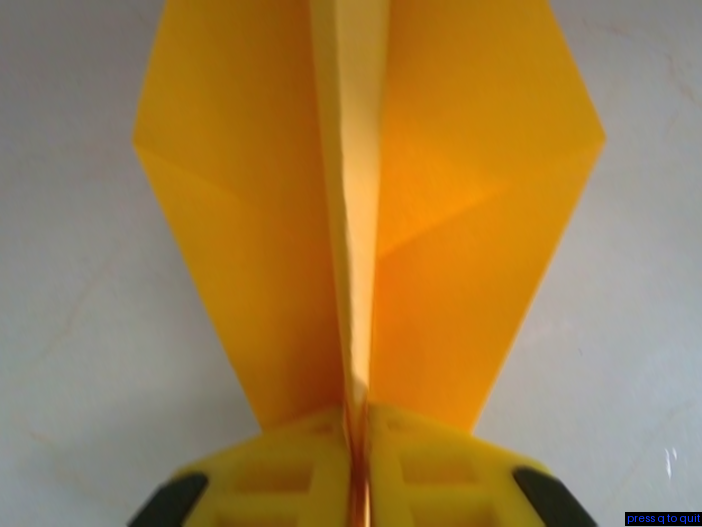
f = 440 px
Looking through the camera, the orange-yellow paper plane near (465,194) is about 9.4 centimeters away.
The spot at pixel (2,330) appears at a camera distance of 9.8 centimeters.
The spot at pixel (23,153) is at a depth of 9.3 centimeters.
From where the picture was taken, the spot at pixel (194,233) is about 9.0 centimeters away.
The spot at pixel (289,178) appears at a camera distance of 8.5 centimeters.
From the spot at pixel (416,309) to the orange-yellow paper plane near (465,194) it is 2.8 centimeters.
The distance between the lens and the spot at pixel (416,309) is 10.1 centimeters.
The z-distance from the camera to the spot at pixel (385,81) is 8.7 centimeters.
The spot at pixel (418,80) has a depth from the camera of 8.7 centimeters.
